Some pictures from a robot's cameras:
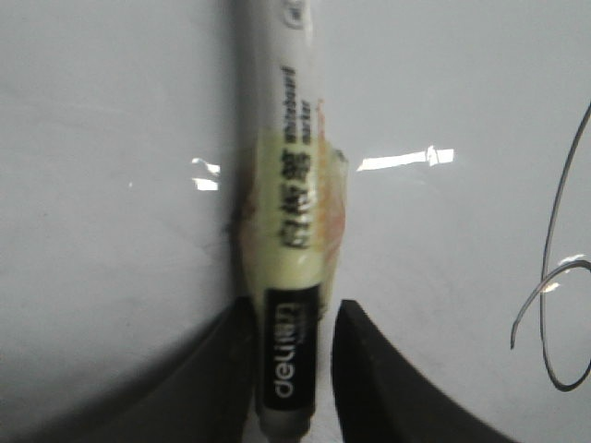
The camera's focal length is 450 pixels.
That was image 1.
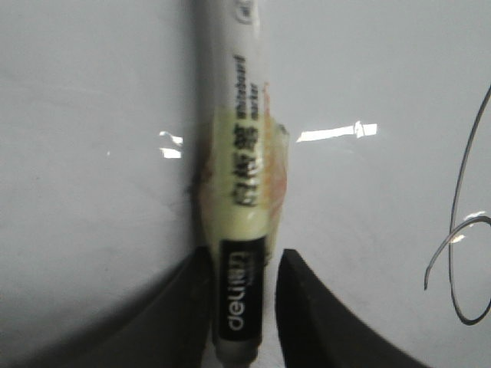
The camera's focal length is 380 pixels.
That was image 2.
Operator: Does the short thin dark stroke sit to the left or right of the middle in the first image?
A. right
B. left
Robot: A
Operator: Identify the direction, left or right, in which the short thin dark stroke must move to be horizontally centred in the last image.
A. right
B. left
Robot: B
